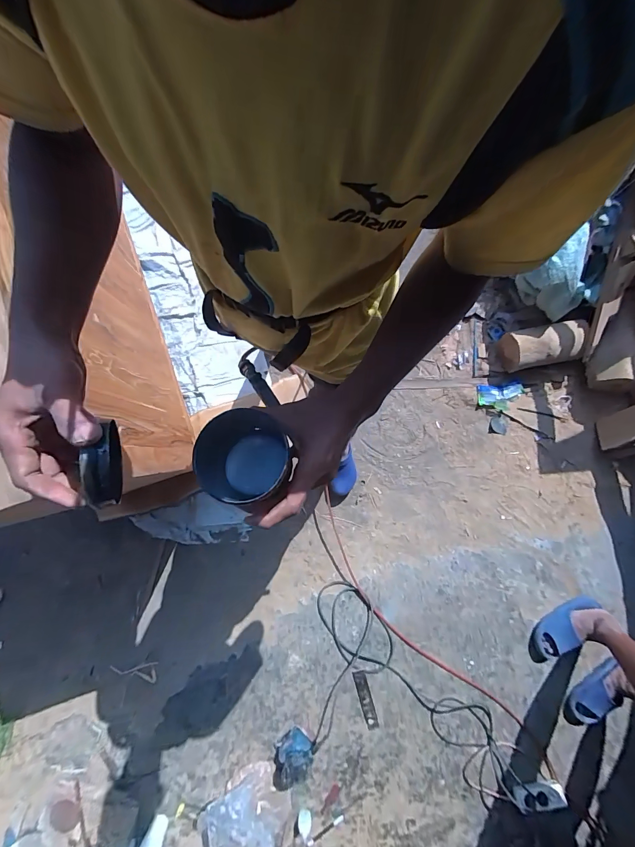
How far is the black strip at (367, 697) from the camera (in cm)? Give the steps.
Edge pixels: (358, 671), (373, 729)
Physical size ≈ 20.9 cm
Size in the image = √((373 - 358)² + (729 - 671)²) = 60 px
Focal length ≈ 350 px
Distance from the camera = focal length · physical size / size in the image = 350 · 20.9 / 60 = 121.9 cm
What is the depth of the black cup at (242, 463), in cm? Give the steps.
Edge pixels: (192, 457), (292, 457)
Physical size ≈ 10.0 cm
Size in the image = 292 - 192 = 100 px
Distance from the camera = focal length · physical size / size in the image = 350 · 10.0 / 100 = 35.0 cm
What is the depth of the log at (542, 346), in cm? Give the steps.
Edge pixels: (496, 354), (586, 335)
Physical size ≈ 36.4 cm
Size in the image = √((586 - 496)² + (354 - 335)²) = 92 px
Distance from the camera = focal length · physical size / size in the image = 350 · 36.4 / 92 = 138.5 cm
